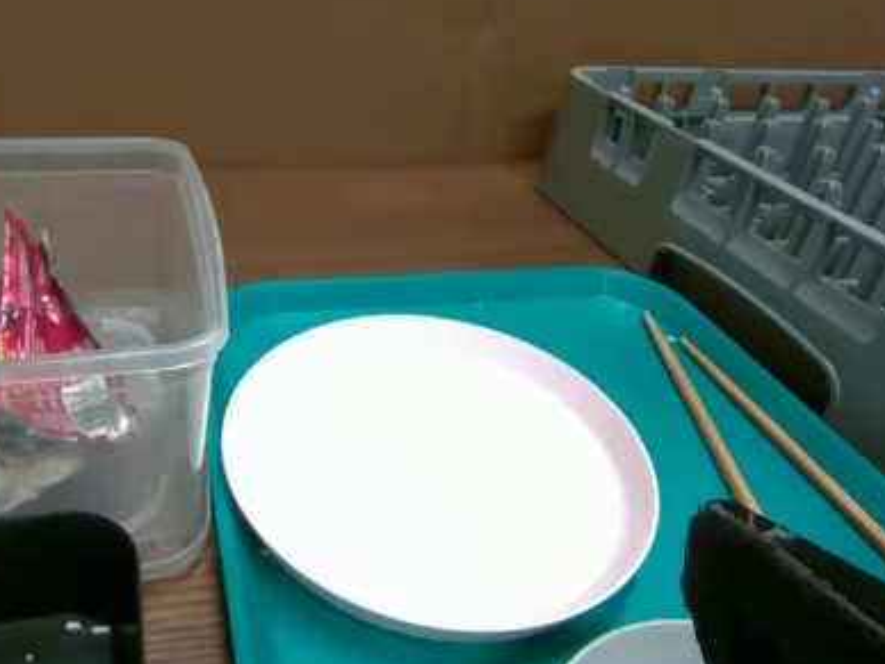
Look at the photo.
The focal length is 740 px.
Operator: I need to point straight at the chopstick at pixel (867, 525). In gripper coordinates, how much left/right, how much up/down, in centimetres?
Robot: 23.4 centimetres to the right; 17.1 centimetres down
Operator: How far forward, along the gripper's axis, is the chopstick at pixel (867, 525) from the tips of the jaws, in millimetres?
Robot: 169 millimetres
